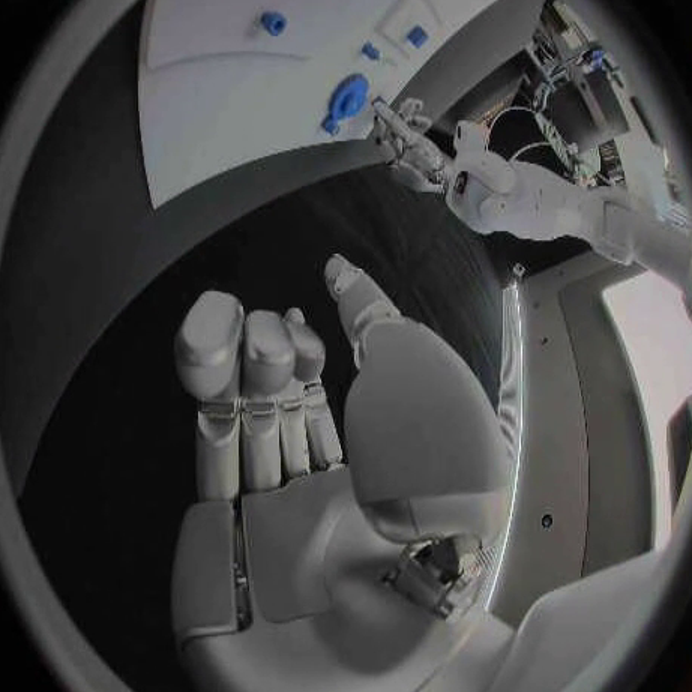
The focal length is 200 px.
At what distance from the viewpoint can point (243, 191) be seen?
229mm

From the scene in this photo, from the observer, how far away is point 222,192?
198 mm

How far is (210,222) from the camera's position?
22.3 centimetres

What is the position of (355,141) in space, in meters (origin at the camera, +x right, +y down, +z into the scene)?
(0.020, -0.337, 0.339)

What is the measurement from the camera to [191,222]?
189mm

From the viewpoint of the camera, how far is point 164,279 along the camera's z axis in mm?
208

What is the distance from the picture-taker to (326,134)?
0.248 meters

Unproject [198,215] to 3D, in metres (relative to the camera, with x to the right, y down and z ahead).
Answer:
(-0.180, -0.130, 0.191)

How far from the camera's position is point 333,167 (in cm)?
38.2

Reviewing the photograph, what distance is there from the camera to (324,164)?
341 mm

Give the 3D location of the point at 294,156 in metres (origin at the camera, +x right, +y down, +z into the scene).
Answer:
(-0.076, -0.229, 0.250)

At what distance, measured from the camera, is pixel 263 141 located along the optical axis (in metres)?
0.176
